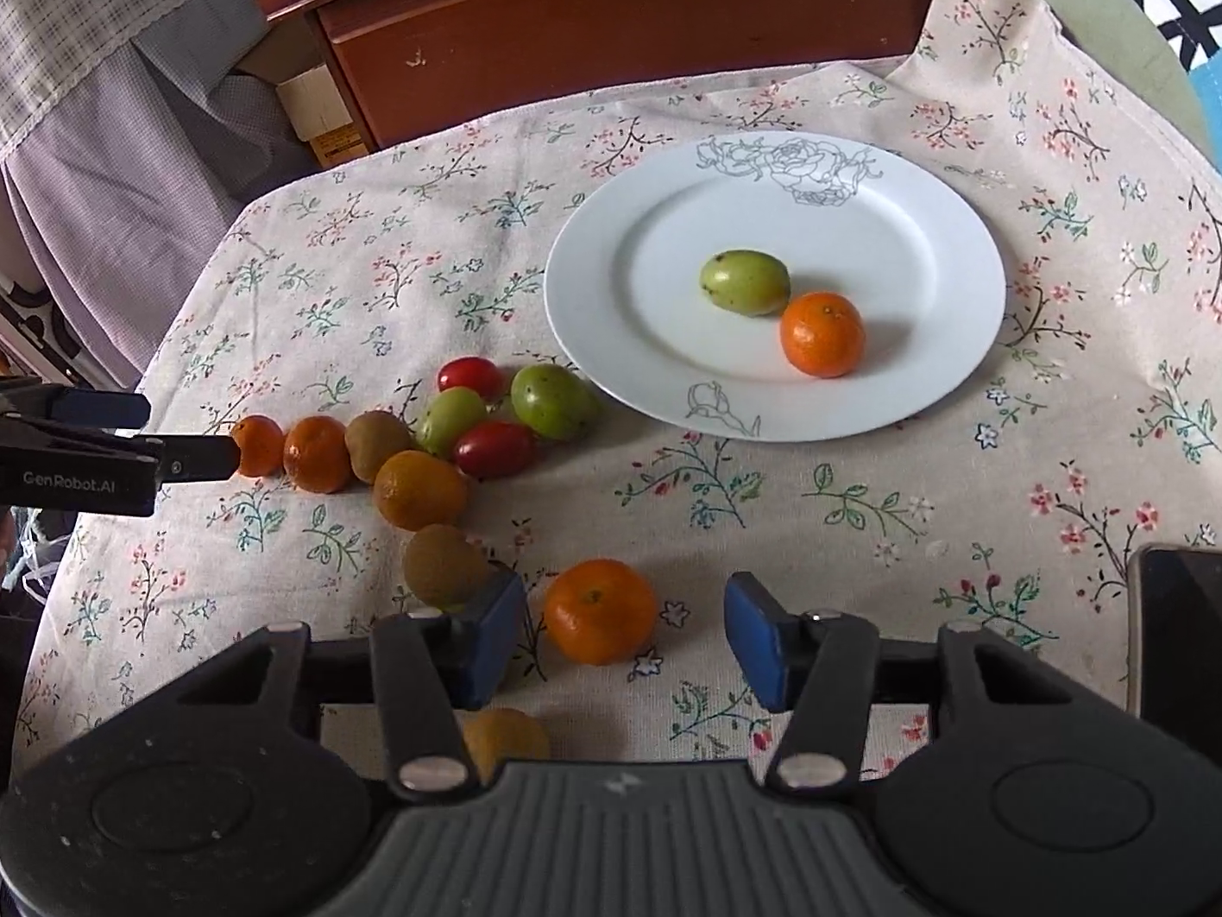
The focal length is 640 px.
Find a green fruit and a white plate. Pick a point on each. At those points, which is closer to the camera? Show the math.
Green fruit: at (747, 283), depth ≈ 24.3 cm
White plate: at (857, 221), depth ≈ 28.1 cm
Depths: 24.3 < 28.1
Closer: green fruit
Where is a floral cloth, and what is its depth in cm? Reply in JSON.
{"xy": [1145, 396], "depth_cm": 19.3}
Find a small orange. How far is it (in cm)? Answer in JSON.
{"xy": [819, 326], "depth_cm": 21.7}
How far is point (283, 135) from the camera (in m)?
0.544
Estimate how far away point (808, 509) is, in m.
0.208
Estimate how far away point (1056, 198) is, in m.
0.261
